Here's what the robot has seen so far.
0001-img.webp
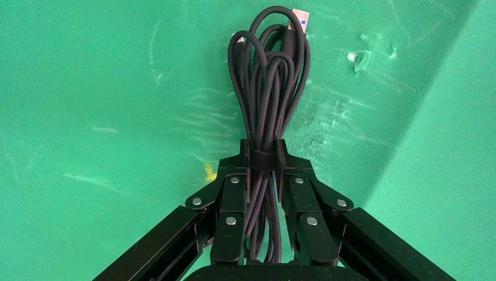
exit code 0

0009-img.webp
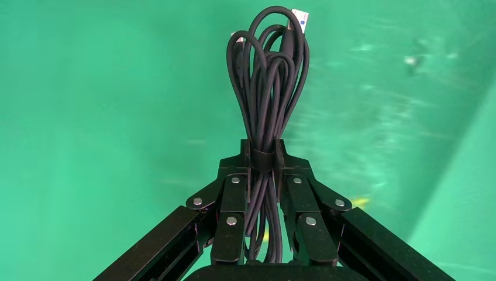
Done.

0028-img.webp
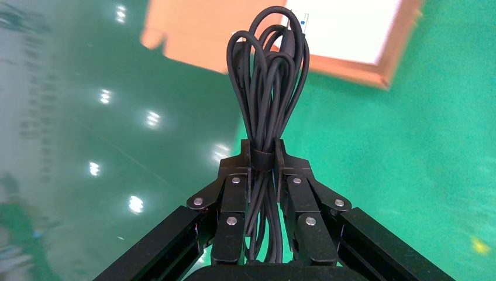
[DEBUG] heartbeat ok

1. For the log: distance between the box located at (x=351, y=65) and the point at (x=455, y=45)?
4.1 in.
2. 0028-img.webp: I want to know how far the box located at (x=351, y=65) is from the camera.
12.6 in.
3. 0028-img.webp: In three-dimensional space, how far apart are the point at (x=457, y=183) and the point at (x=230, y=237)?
11.8 in.
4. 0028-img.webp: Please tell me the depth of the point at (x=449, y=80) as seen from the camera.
10.8 in.
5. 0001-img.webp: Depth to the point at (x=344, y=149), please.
6.8 in.
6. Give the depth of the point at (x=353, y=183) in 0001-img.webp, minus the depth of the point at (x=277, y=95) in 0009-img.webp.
1.2 in.
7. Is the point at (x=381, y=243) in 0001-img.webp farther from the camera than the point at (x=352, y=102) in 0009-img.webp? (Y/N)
N.
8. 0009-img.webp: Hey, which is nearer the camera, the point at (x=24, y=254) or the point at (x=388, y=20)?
The point at (x=388, y=20).
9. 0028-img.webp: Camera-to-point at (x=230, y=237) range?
3.4 in.
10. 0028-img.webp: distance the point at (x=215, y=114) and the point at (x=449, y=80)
13.0 in.
